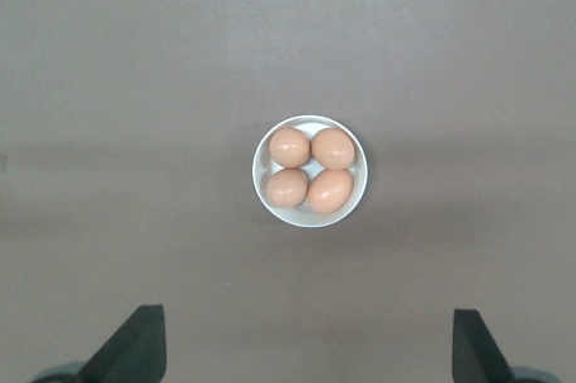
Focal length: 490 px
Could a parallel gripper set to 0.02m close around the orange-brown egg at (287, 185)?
No.
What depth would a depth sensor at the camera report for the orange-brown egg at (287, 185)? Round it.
0.51m from the camera.
